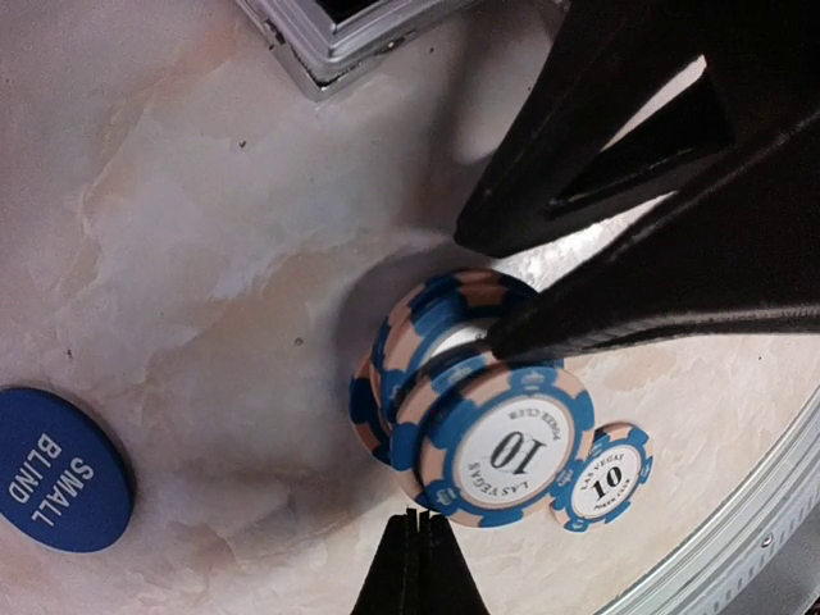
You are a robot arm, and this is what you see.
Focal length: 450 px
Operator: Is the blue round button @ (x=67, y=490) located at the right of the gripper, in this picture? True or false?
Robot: False.
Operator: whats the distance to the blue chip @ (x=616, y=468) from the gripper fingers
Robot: 7 cm.
